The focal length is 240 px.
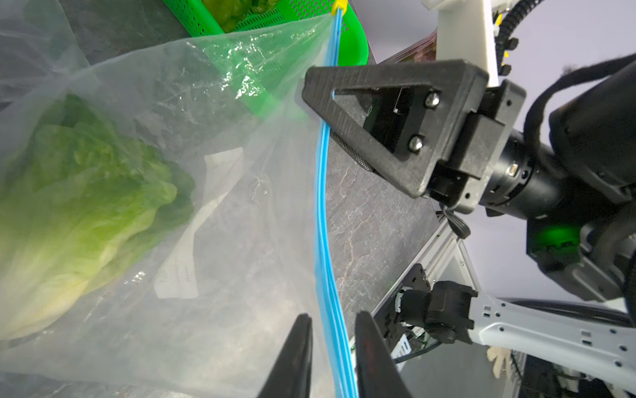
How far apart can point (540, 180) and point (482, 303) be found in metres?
0.29

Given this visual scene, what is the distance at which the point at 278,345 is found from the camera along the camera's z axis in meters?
0.34

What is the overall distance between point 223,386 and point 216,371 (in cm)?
2.0

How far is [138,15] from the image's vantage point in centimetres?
31.1

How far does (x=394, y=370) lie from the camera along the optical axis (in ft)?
0.22

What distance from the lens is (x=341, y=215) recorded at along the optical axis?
44.9 centimetres

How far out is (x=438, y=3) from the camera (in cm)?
13.3

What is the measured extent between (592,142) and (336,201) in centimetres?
35.4

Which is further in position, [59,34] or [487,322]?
[487,322]

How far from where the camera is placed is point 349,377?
9.6 cm

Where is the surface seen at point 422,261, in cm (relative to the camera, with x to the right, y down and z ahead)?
(25.3, 14.1, 56.8)

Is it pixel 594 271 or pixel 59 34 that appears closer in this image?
pixel 594 271

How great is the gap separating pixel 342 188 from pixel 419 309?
250mm

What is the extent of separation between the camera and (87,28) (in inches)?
11.04

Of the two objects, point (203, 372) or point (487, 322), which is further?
point (487, 322)

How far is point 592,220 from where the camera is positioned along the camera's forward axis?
0.454 ft

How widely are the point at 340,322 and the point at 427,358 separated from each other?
0.55 metres

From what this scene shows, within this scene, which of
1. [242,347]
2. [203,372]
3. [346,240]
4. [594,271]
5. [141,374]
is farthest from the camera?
[346,240]

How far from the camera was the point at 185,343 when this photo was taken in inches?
11.34

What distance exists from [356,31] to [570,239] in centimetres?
40.9

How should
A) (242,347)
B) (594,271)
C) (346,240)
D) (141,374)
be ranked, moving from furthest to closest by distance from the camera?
(346,240) → (242,347) → (141,374) → (594,271)

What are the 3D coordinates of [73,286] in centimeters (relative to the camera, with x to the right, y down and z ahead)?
(-20.6, 6.8, 21.4)

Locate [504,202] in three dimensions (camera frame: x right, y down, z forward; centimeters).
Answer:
(11.9, 0.2, 14.7)
